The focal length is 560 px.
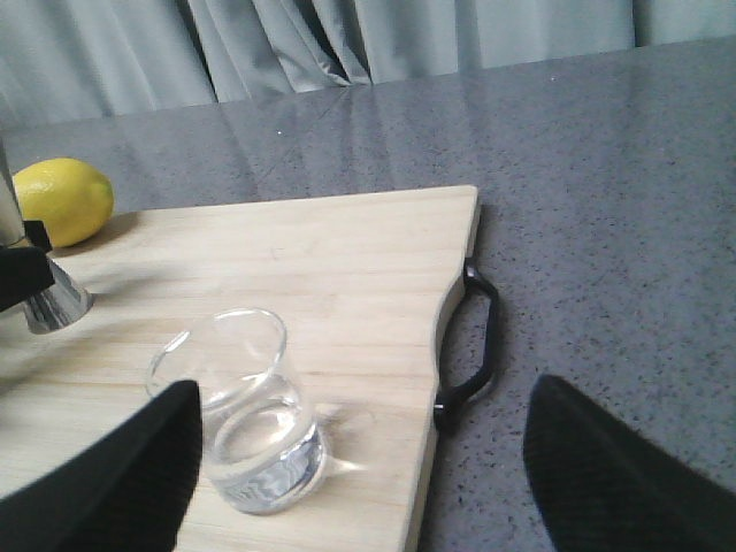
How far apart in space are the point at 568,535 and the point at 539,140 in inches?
15.66

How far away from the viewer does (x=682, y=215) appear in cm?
32.9

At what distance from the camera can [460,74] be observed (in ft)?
2.124

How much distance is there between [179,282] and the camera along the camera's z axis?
36.2cm

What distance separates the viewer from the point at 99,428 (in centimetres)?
26.5

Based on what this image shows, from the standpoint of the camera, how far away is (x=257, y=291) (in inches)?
13.01

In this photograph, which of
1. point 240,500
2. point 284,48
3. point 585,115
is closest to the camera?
point 240,500

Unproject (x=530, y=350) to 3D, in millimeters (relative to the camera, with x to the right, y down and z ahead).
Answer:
(75, 41, 267)

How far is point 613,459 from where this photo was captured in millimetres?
82

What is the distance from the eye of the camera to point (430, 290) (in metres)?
0.292

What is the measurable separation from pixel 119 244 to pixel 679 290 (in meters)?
0.374

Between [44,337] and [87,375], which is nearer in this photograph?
[87,375]

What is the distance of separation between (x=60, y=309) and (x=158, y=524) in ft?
0.984

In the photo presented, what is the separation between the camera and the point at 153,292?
359 mm

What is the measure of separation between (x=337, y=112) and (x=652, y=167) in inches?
13.91

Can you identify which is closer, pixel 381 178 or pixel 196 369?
pixel 196 369

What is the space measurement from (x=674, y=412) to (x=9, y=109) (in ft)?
3.344

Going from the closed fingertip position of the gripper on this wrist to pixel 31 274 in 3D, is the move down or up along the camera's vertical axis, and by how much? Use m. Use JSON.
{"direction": "up", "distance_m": 0.026}

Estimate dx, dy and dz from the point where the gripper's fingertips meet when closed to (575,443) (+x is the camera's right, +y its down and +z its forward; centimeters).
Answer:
(3.3, -0.2, -2.4)

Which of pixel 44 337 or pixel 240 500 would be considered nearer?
pixel 240 500

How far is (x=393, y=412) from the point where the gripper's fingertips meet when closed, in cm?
11.7

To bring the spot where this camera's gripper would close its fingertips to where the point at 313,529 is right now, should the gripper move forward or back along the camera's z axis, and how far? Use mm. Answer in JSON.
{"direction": "forward", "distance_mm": 79}

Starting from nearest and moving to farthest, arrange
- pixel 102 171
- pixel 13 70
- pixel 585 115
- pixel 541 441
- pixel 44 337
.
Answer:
1. pixel 541 441
2. pixel 44 337
3. pixel 585 115
4. pixel 102 171
5. pixel 13 70

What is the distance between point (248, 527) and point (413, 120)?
434mm

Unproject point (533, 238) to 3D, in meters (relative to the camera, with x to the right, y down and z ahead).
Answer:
(0.098, -0.015, 0.344)

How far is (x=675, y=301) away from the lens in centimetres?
27.3

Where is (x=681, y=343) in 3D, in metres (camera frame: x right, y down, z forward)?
(0.137, 0.035, 0.252)
